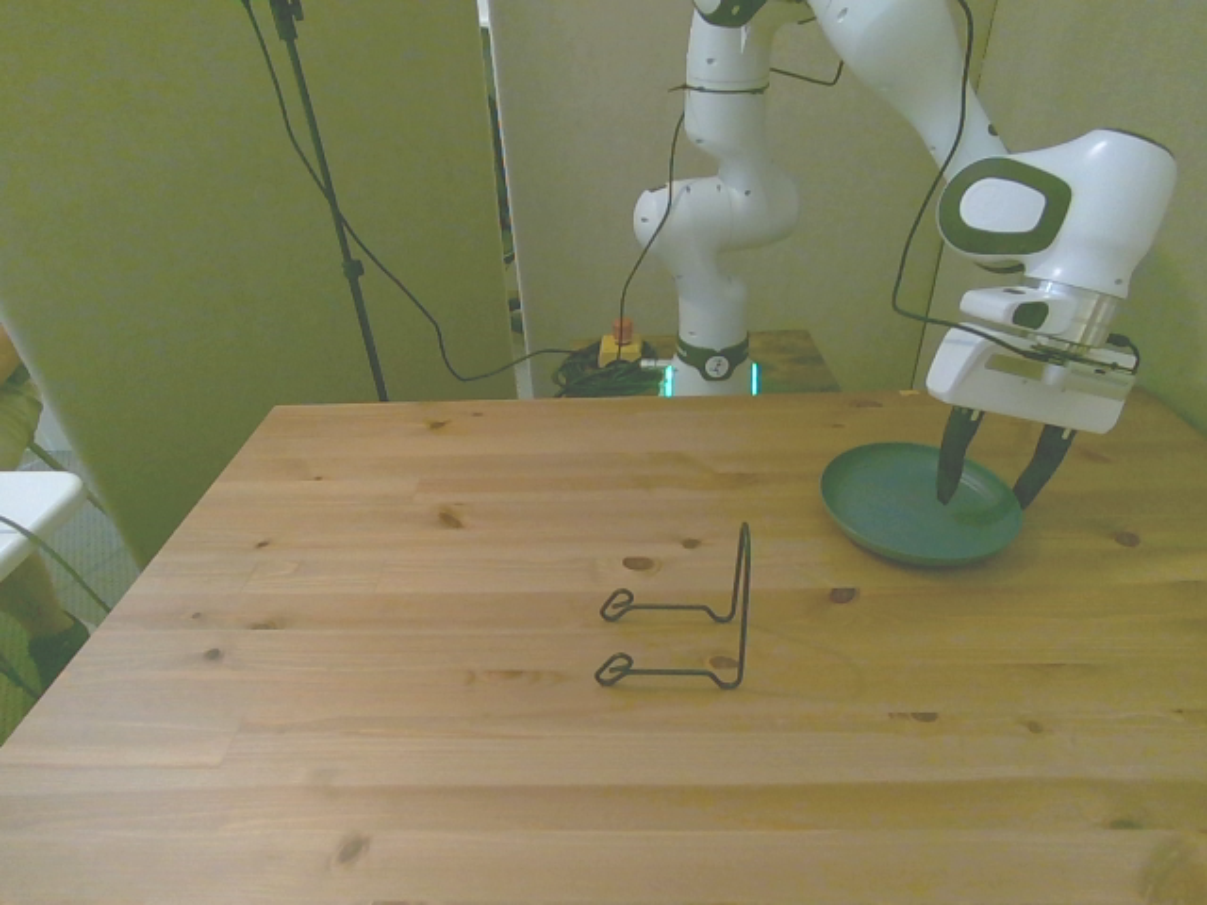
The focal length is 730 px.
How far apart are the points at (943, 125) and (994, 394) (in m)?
0.31
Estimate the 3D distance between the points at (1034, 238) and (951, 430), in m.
0.18
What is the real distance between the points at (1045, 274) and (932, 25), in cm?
26.5
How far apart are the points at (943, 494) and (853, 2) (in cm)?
48.2
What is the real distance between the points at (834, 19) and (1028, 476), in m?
0.49
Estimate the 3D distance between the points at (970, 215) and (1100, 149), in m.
0.11
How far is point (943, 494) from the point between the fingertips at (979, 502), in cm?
4.9
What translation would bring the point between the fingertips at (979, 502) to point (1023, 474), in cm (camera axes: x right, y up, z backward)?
4.5, 2.8, -0.3
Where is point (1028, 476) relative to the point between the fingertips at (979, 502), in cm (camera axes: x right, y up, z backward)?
4.7, 2.7, 0.5
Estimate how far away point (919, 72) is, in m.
0.73
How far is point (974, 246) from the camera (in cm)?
67.4
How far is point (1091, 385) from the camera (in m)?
0.69
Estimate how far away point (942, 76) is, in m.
0.74
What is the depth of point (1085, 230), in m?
0.62
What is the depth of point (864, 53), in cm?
72.0
